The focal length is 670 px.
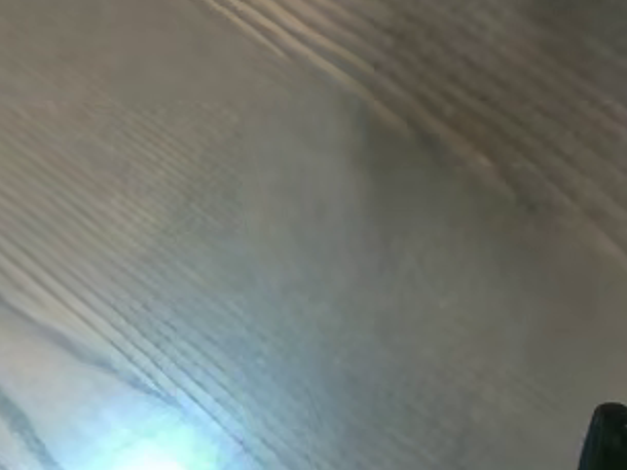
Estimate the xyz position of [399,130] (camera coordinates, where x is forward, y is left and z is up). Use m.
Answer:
(0.354, -0.044, 0.055)

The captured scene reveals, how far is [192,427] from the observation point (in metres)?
0.342

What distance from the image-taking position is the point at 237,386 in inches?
13.53

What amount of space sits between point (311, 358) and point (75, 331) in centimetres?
12.5

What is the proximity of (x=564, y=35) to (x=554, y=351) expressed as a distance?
0.163 metres

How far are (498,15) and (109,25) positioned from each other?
0.211 meters

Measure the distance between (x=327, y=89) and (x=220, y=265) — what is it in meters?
0.110

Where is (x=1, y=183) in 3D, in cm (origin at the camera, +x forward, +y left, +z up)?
(35.2, 17.3, 2.8)

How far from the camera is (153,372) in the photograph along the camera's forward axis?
344 millimetres

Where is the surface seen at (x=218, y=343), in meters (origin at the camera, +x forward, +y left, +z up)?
(0.345, 0.050, -0.056)

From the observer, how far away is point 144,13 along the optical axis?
360mm

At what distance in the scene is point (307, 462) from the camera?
1.118ft

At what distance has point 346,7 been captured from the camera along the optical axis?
0.360m

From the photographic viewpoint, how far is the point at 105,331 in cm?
34.6

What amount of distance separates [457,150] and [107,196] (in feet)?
0.611

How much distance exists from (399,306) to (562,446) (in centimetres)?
10.2

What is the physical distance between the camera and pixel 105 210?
0.351 meters

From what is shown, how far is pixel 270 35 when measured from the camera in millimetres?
359
